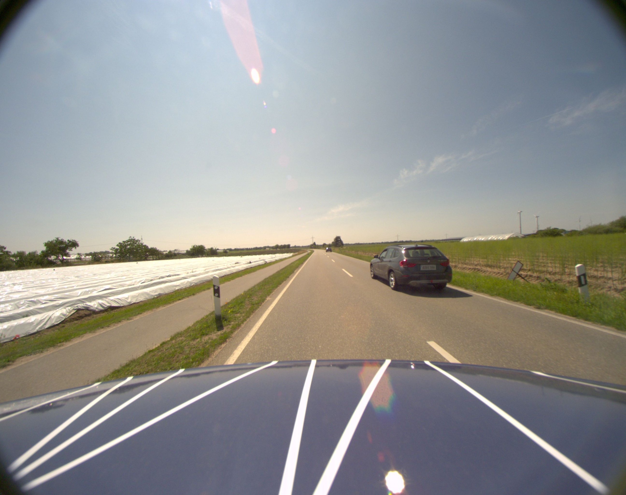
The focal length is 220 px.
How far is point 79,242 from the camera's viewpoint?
59.8 m

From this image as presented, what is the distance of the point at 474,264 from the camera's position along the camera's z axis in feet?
16.5

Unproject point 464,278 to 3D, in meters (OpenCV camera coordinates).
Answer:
(3.34, 0.62, 4.87)

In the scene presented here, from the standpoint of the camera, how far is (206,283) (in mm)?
16070

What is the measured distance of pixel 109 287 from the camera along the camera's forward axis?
13.6 metres

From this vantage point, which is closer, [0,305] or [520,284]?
[520,284]

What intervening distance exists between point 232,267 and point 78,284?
1240 cm

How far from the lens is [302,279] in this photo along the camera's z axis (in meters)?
12.0

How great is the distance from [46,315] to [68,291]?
641 cm

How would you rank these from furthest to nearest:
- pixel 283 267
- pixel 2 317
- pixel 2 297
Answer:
1. pixel 283 267
2. pixel 2 297
3. pixel 2 317

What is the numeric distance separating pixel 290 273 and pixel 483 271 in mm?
11208

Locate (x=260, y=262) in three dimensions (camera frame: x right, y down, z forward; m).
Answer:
(-7.62, 1.78, 31.28)

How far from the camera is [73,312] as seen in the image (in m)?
7.78

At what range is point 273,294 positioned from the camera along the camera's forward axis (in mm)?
8063

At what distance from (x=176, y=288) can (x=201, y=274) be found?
6.31m

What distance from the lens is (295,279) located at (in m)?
11.9

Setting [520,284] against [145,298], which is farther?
[145,298]

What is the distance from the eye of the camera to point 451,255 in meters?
5.27

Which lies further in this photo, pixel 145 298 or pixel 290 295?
pixel 145 298

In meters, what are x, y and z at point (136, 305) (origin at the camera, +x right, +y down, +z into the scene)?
(-8.06, 2.50, 9.94)

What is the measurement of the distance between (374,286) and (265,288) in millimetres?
4702

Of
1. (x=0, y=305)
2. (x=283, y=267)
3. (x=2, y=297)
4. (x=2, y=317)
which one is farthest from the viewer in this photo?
(x=283, y=267)

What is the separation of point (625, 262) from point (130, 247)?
100 meters
